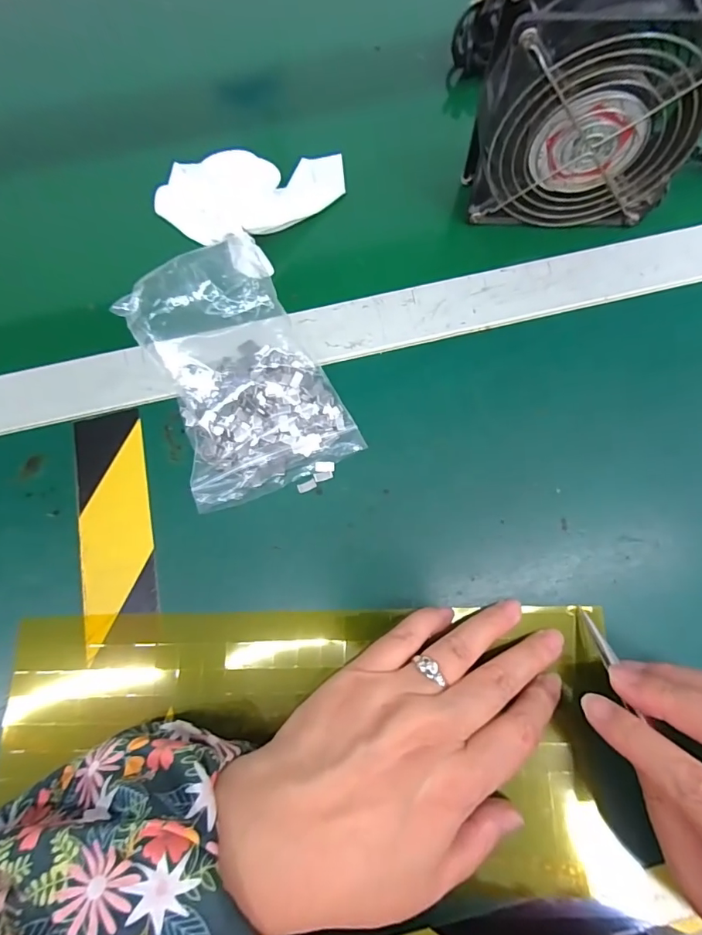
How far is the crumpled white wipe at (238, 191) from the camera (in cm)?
32.8
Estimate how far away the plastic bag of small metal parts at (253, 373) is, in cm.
26.6
